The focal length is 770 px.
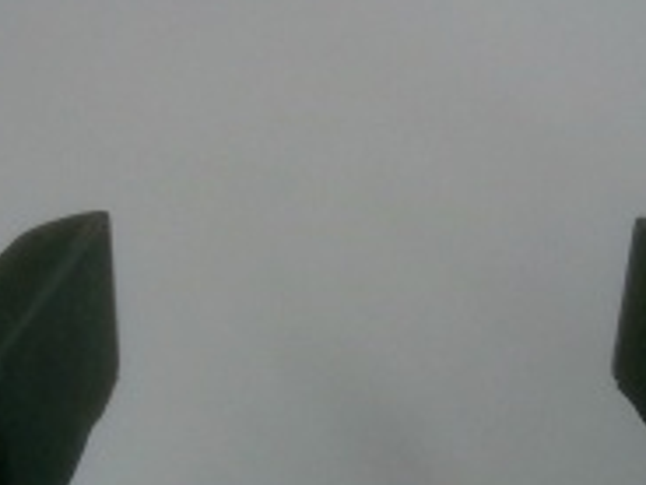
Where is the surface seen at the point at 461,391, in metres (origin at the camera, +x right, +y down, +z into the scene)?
(0.038, 0.041, 0.216)

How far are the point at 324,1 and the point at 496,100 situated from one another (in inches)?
3.48

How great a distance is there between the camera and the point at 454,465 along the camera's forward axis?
0.204 metres

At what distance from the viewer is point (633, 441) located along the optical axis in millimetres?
209

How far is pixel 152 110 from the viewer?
11.11 inches

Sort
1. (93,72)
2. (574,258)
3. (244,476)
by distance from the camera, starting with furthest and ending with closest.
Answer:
(93,72), (574,258), (244,476)

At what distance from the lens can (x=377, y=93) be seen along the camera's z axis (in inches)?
11.38

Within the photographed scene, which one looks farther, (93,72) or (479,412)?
(93,72)

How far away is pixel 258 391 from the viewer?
0.705ft

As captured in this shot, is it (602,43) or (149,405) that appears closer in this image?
(149,405)

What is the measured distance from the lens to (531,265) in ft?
0.796

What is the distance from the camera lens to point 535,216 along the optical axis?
0.834 feet

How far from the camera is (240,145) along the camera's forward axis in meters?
0.270

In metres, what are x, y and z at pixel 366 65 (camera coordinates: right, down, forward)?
(0.017, -0.070, 0.299)

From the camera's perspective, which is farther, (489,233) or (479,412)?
(489,233)

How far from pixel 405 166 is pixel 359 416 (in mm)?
94

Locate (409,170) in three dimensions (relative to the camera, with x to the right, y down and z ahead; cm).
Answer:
(3.0, -2.5, 26.5)

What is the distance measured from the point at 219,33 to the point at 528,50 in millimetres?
125

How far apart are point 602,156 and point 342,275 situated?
0.350 feet

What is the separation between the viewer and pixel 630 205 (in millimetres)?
258

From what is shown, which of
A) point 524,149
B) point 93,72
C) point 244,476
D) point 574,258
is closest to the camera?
point 244,476

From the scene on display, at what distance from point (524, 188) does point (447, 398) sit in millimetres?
85

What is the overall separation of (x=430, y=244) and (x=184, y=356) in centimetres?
8.5
